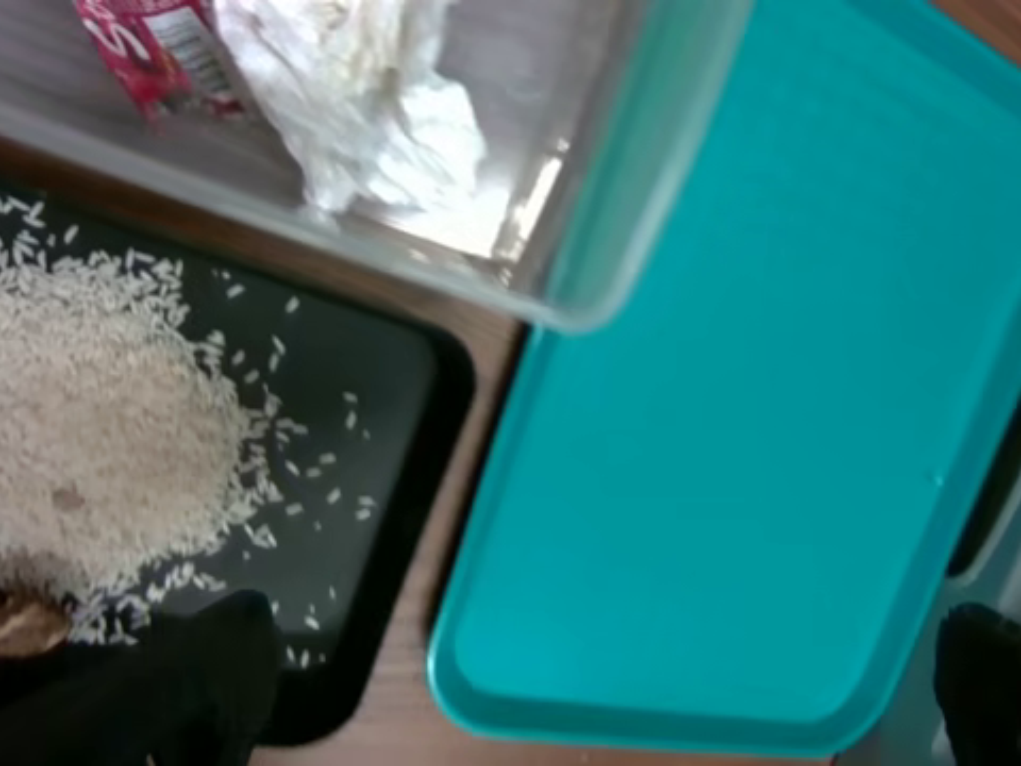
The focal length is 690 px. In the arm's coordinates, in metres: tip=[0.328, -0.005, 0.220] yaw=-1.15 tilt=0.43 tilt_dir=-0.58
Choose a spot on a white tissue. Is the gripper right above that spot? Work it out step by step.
White tissue: at (337, 56)
Where the gripper would land: (418, 351)
Offset right in the picture ≈ -0.027 m
Offset up in the picture ≈ 0.106 m
Picture right, in the arm's axes = (cos(yaw), sin(yaw)) = (cos(-1.15), sin(-1.15)) = (0.408, -0.913)
Picture up, in the arm's axes = (-sin(yaw), cos(yaw)) = (0.913, 0.408)
Move = offset right × picture right + offset up × picture up = -0.027 × (0.408, -0.913) + 0.106 × (0.913, 0.408) = (0.086, 0.068) m
Target = tip + move = (0.328, -0.005) + (0.086, 0.068) = (0.414, 0.063) m
Distance to move = √(0.086² + 0.068²) = 0.110 m
Lined up (within 0.02 m)? 0.110 ≥ 0.02, so no
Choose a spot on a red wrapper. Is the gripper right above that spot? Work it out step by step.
Red wrapper: at (175, 73)
Where the gripper would land: (418, 351)
Offset right in the picture ≈ -0.074 m
Offset up in the picture ≈ 0.100 m
Picture right, in the arm's axes = (cos(yaw), sin(yaw)) = (cos(-1.15), sin(-1.15)) = (0.408, -0.913)
Picture up, in the arm's axes = (-sin(yaw), cos(yaw)) = (0.913, 0.408)
Move = offset right × picture right + offset up × picture up = -0.074 × (0.408, -0.913) + 0.100 × (0.913, 0.408) = (0.061, 0.108) m
Target = tip + move = (0.328, -0.005) + (0.061, 0.108) = (0.389, 0.103) m
Distance to move = √(0.061² + 0.108²) = 0.124 m
Lined up (within 0.02 m)? 0.124 ≥ 0.02, so no
